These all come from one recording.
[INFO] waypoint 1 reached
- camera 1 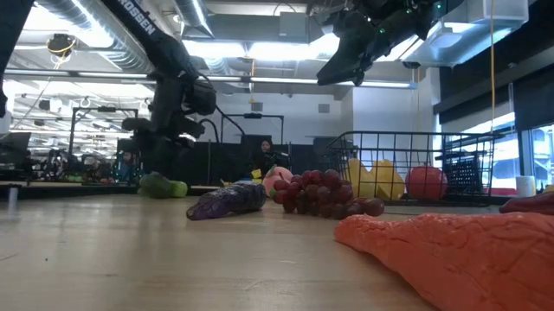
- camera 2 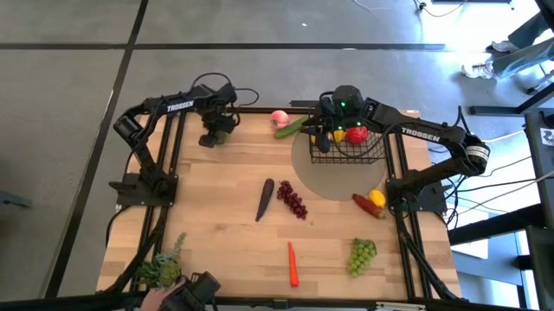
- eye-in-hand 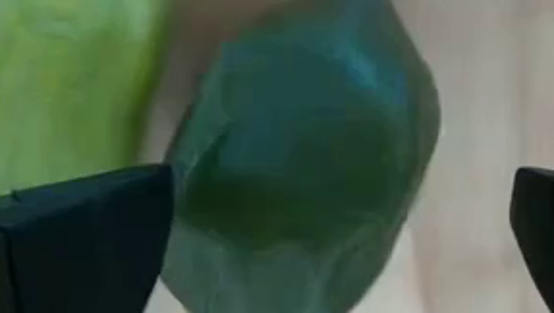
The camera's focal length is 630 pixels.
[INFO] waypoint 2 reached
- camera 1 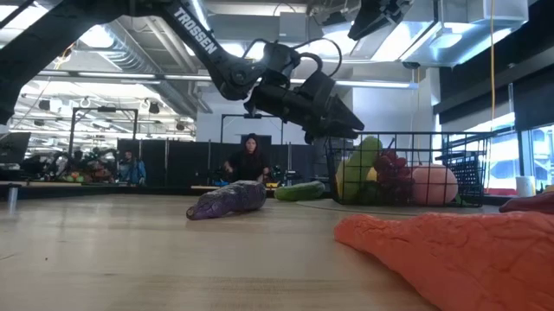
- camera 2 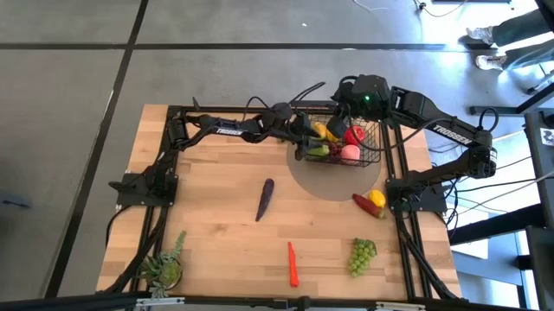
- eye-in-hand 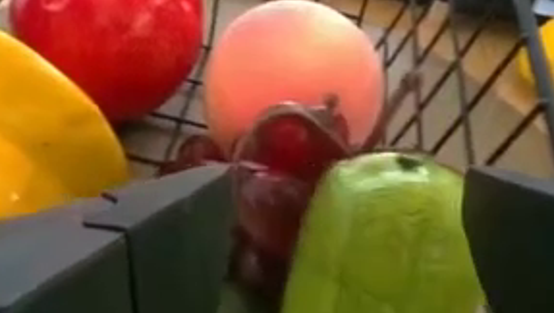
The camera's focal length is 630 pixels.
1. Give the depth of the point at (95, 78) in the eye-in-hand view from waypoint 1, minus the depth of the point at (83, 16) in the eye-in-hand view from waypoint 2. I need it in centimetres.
-13.2
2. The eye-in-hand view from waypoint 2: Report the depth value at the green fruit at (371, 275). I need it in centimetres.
13.8
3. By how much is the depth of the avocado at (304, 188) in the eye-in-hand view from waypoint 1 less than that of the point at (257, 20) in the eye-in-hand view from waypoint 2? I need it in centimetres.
14.4
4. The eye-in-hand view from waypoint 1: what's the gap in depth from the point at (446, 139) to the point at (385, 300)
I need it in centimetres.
2.4
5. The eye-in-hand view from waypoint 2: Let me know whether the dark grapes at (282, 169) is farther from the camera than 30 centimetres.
no
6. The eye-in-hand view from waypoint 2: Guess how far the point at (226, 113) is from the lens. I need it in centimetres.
24.9
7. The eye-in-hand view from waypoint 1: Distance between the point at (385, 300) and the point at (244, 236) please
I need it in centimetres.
7.9
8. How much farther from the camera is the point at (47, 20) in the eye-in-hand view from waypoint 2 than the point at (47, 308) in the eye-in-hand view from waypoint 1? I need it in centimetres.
17.3
